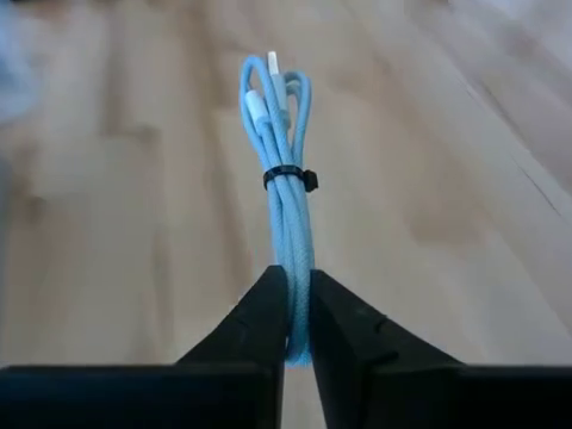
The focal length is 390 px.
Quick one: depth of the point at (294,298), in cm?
10.0
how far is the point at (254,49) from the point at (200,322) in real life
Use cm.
23.1
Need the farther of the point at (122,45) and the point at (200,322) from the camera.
point at (122,45)
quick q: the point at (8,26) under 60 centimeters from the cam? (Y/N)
Y
